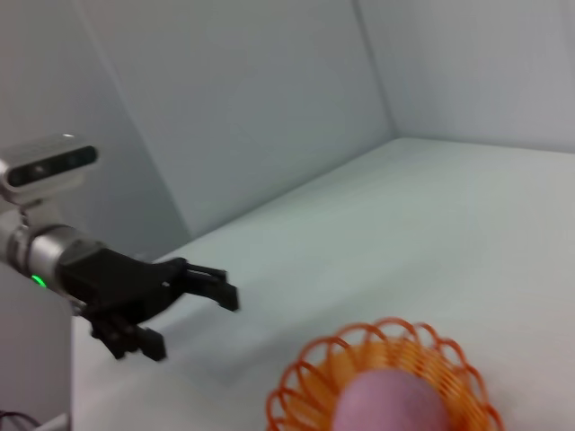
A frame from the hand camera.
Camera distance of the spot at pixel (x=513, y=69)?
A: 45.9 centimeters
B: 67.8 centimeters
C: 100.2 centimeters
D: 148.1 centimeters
B
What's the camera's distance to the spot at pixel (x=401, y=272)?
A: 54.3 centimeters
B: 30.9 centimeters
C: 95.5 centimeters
A
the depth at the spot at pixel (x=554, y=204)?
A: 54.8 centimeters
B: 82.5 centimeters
A
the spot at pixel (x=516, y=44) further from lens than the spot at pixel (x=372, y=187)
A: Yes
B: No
B
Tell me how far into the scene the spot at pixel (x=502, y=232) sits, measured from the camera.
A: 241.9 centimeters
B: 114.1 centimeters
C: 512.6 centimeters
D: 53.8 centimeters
D
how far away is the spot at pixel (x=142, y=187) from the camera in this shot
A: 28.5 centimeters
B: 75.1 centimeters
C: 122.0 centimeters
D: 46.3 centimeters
C
